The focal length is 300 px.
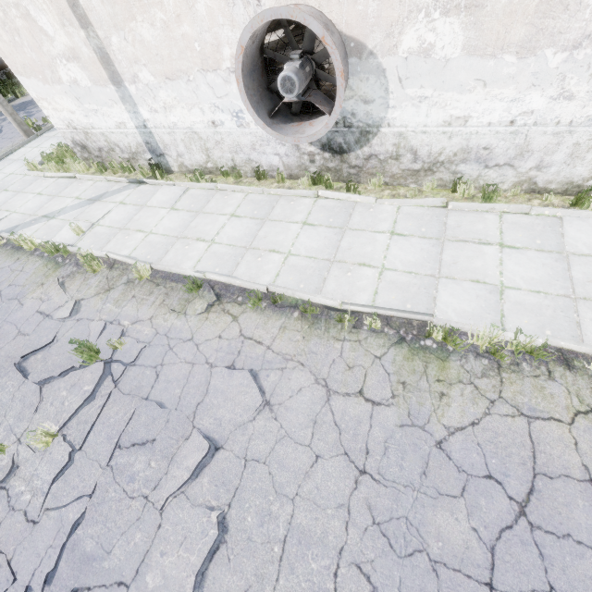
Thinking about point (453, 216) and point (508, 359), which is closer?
point (508, 359)

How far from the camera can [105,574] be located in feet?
11.8

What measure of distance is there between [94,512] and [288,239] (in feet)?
18.4

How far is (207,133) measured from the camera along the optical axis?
7.96 m

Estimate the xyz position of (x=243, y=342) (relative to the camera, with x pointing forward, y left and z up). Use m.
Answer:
(5.26, 0.93, -0.83)

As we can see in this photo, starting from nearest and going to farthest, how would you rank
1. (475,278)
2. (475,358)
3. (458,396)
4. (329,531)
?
(329,531), (458,396), (475,358), (475,278)

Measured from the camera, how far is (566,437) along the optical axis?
365cm

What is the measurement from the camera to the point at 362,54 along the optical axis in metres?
5.43

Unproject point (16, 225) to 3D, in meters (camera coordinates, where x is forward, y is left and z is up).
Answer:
(9.26, 8.75, 2.21)

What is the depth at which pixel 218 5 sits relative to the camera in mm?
5617

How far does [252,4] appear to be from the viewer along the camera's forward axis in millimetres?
5422

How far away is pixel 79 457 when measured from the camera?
14.7 feet

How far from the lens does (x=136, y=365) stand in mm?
5352

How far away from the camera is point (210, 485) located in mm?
3998

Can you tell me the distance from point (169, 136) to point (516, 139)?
8468 millimetres

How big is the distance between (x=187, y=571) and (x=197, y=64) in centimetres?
901

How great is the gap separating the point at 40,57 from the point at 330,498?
40.3ft

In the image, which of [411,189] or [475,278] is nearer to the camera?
[475,278]

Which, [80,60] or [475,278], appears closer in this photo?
[475,278]

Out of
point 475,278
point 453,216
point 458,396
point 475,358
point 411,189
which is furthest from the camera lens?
point 411,189

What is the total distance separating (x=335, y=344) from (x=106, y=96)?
30.2ft

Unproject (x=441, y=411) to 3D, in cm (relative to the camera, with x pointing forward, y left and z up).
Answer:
(406, -200, -158)

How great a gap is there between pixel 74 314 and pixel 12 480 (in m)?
3.14
